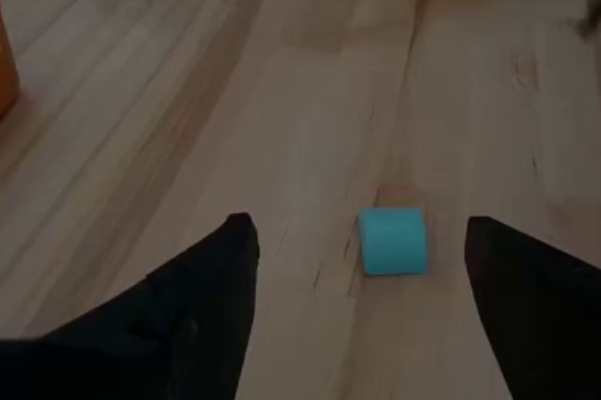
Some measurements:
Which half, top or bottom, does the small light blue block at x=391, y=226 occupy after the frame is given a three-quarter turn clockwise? Top.
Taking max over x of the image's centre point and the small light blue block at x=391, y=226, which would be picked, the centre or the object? The object.
